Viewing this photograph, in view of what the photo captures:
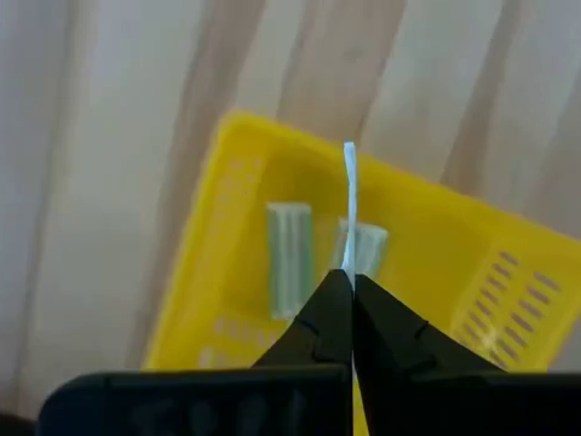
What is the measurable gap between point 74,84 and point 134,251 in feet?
0.27

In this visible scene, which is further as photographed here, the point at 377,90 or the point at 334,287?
the point at 377,90

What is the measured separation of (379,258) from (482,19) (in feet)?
0.39

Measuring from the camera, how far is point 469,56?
0.17 metres

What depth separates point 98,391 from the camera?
0.120 ft

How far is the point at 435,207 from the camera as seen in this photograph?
18.8cm

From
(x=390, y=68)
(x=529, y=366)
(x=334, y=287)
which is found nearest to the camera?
(x=334, y=287)

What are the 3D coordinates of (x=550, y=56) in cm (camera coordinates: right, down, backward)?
(12.1, -7.6, -17.4)

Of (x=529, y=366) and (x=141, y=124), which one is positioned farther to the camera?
(x=141, y=124)

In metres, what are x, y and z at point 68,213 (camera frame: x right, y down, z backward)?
(-0.107, -0.002, -0.197)

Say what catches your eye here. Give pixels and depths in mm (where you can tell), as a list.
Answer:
- thin pale narrow strip packet (349, 207)
- yellow perforated plastic tray (459, 273): 195 mm

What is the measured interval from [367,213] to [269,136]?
60 mm

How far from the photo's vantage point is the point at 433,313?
19.9 centimetres

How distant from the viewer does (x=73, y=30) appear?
178mm

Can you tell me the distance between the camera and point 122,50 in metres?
0.18

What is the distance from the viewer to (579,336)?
0.675ft

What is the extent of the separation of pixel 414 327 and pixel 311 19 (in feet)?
0.49

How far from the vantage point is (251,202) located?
0.626ft
